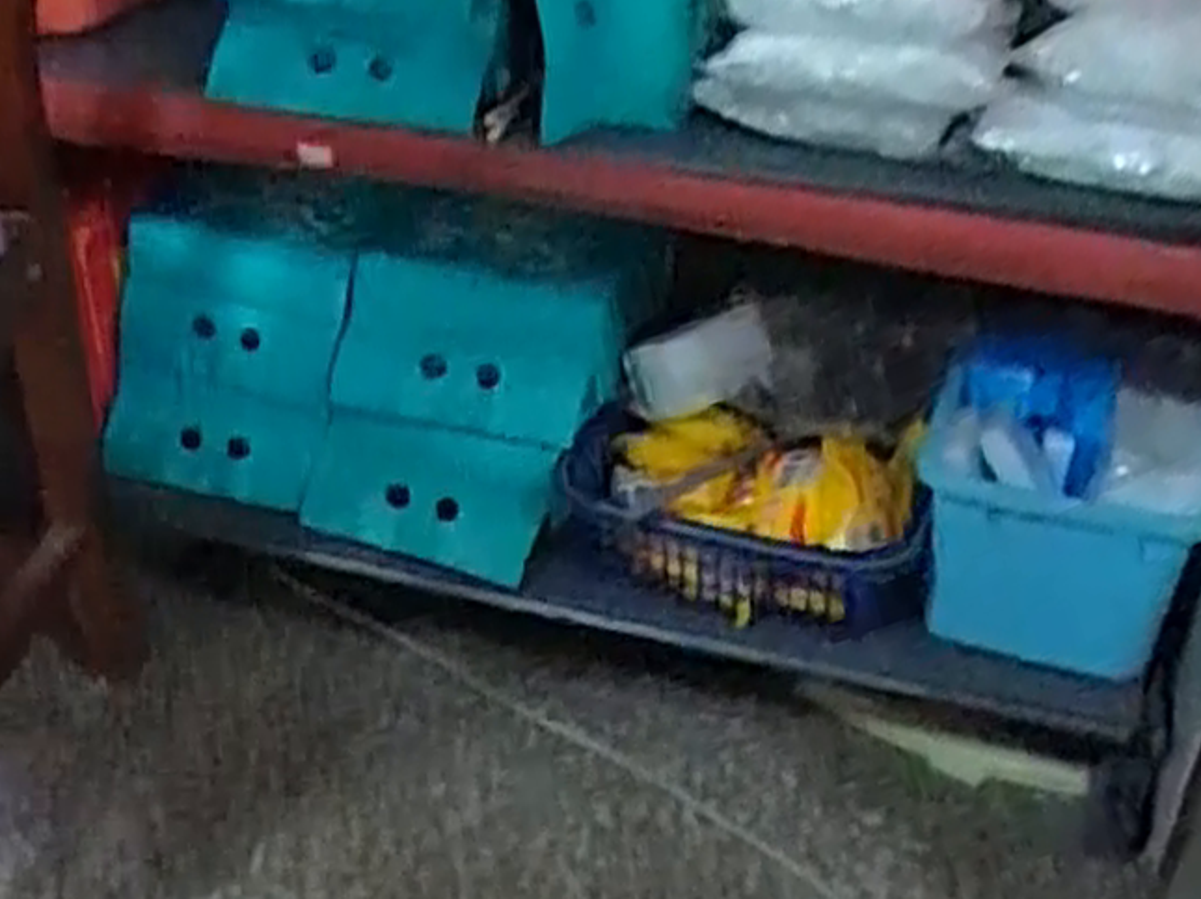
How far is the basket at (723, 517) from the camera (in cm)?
117.0
